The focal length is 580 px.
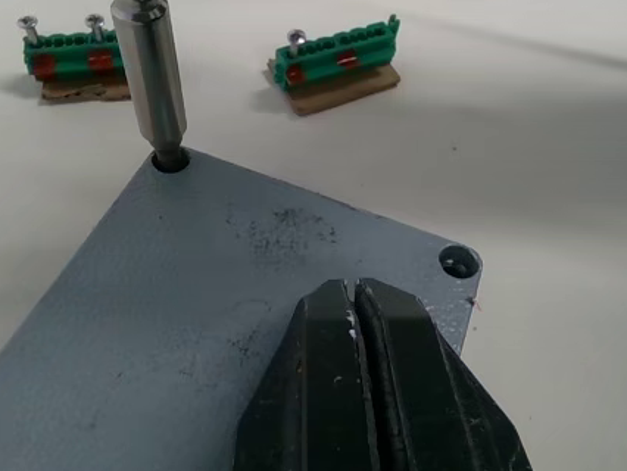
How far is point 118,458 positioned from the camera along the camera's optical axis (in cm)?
8.6

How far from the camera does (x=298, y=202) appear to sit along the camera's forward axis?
118 mm

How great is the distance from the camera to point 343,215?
11.8 cm

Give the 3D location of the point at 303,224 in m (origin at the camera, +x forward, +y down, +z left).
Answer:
(0.115, -0.002, 0.002)

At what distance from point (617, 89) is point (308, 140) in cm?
13.2

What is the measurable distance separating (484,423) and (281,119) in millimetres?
160

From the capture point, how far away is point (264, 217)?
115 mm

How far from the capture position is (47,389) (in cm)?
9.2

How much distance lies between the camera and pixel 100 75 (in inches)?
8.01

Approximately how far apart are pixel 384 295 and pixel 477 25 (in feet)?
0.65

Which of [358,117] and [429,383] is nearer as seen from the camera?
[429,383]

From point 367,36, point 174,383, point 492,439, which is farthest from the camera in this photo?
point 367,36

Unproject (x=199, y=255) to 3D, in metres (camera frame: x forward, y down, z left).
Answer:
(0.109, 0.004, 0.022)

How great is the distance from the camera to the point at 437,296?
0.11 m

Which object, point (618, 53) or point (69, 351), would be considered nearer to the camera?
point (69, 351)

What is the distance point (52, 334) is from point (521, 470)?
77 millimetres

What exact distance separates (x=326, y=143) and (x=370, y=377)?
141mm

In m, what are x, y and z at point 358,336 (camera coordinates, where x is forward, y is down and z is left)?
(0.078, 0.014, -0.006)

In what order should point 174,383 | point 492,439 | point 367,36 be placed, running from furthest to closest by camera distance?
point 367,36
point 174,383
point 492,439

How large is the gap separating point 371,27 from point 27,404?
0.17 m

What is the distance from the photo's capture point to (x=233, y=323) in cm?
10.1

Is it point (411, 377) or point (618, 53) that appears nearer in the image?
point (411, 377)

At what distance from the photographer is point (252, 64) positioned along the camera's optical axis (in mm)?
224
